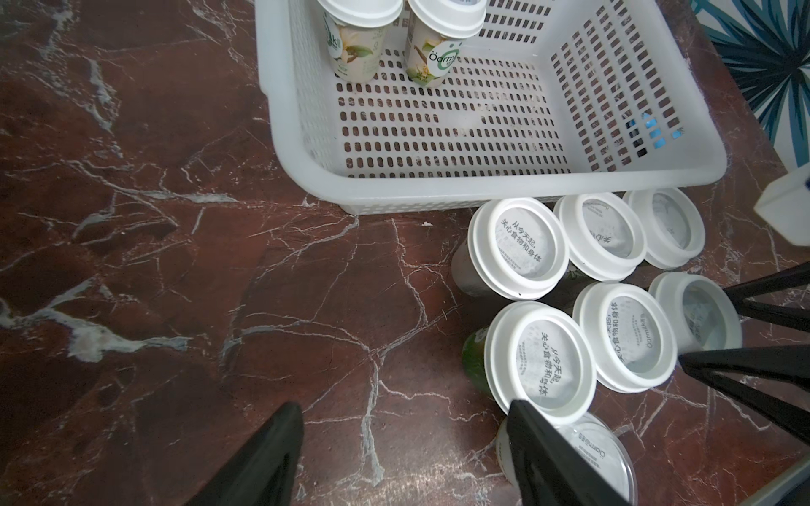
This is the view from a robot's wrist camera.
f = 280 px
So is the lid seen at <541, 360> left of the fingers, or right of them?
=> right
How far is the lid seen at <541, 360> from where the picture was taken?
=> 0.182 m
